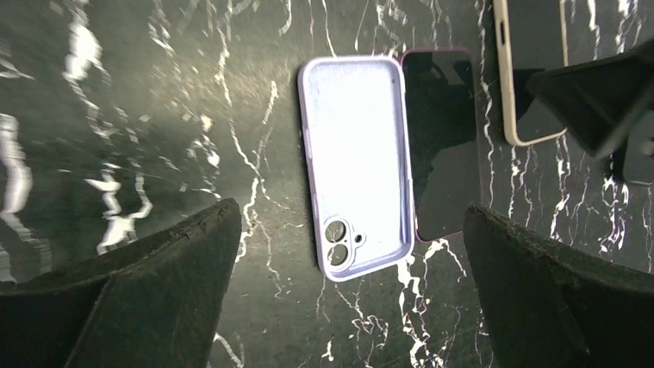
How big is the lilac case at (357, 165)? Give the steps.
Physical size ≈ 15.2 cm
Endpoints: (348, 57), (366, 273)
Apparent size = √((366 - 348)² + (273 - 57)²) = 217 px
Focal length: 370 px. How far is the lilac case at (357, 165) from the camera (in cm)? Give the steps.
Distance from the camera = focal length × physical size / apparent size = 370 × 15.2 / 217 = 25.9 cm
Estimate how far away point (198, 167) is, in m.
0.22
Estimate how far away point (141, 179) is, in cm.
20.7
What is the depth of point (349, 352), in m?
0.28
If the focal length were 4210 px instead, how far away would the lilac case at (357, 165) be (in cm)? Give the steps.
Distance from the camera = focal length × physical size / apparent size = 4210 × 15.2 / 217 = 294.9 cm
